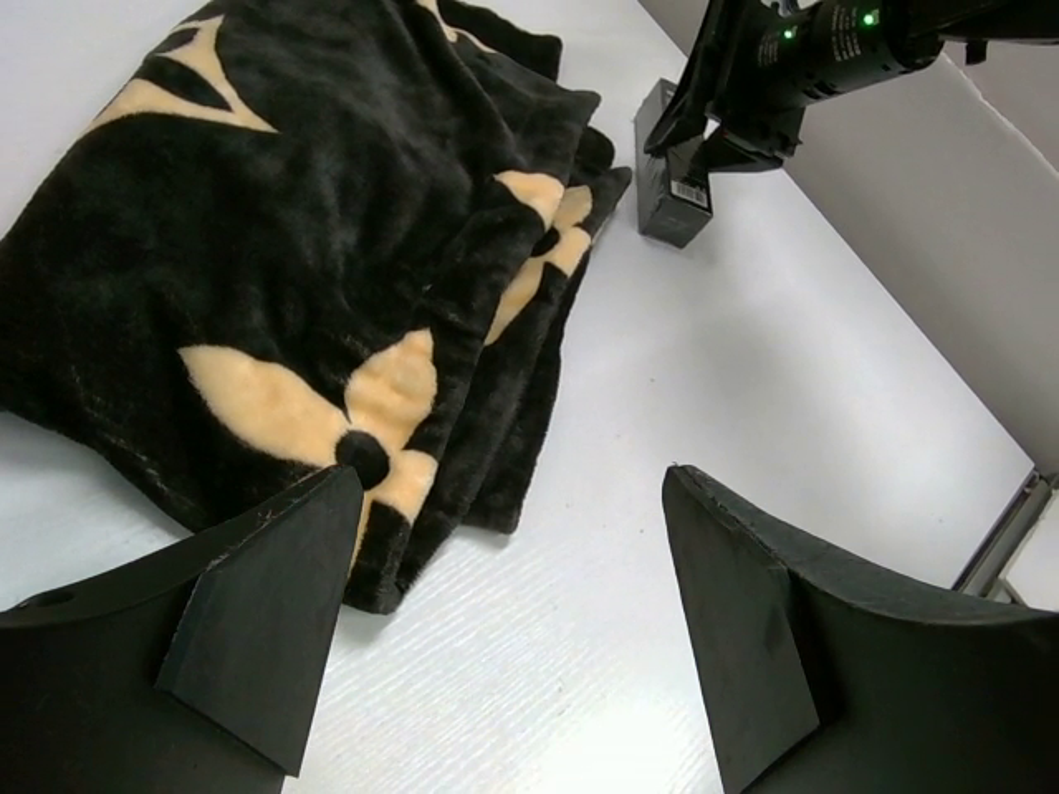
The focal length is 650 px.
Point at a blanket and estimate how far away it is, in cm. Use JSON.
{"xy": [331, 248], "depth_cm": 33.3}
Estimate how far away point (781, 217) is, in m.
0.593
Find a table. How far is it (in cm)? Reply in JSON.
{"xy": [745, 381], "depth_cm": 47.4}
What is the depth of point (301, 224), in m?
0.323
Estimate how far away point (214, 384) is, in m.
0.279
